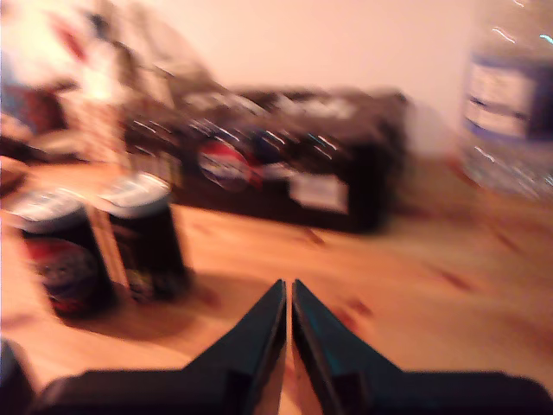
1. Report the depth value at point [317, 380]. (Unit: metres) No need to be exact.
roughly 0.09 metres
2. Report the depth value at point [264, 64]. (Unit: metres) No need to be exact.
roughly 0.72 metres
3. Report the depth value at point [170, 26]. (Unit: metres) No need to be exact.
roughly 0.76 metres
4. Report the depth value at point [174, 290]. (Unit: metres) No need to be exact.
roughly 0.39 metres
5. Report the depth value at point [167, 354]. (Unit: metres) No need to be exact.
roughly 0.33 metres
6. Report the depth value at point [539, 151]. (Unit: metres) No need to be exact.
roughly 0.49 metres
